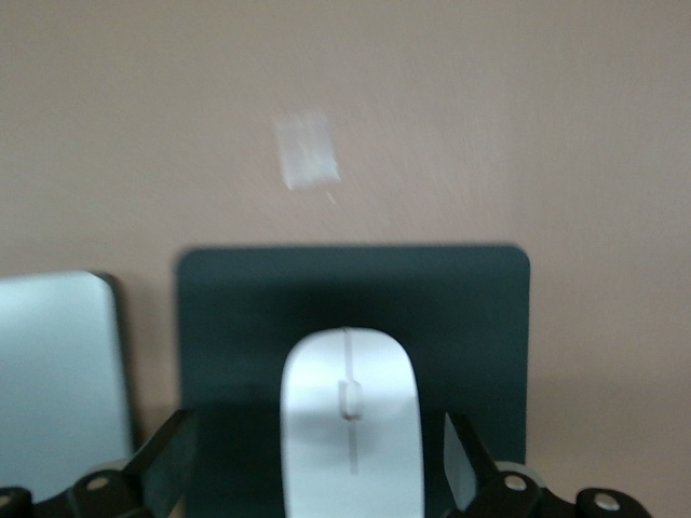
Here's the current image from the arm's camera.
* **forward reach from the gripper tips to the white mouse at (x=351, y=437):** 1.5 centimetres
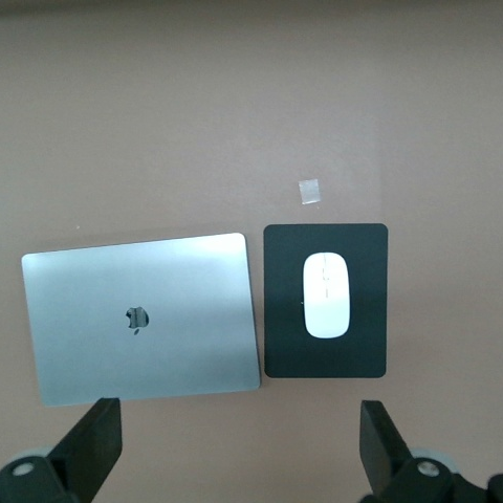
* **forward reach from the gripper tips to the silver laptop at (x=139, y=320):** 37.3 centimetres
